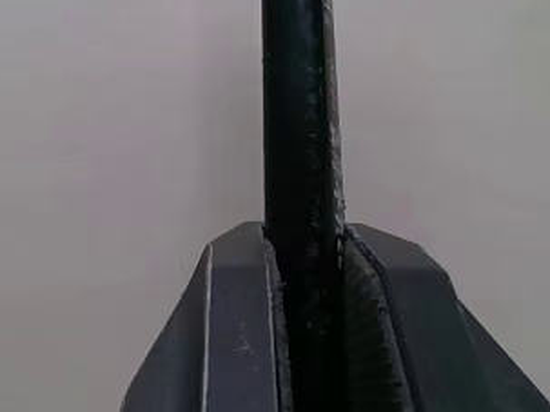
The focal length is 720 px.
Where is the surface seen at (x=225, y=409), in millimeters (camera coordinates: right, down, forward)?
(-4, 18, 62)

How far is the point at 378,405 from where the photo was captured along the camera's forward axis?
0.235 ft

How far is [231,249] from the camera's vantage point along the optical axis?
85mm

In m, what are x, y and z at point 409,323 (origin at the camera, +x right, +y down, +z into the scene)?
(0.013, 0.011, 0.071)

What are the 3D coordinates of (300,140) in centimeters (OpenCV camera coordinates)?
(0.3, -0.8, 9.4)

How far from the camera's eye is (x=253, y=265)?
8.0cm

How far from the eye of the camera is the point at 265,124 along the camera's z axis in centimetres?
9.7

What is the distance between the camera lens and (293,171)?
0.093 meters

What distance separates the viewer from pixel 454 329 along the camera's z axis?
0.070 m

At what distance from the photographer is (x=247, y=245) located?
0.085 metres

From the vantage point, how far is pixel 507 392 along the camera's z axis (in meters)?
0.066

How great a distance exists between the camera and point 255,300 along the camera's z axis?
0.243ft
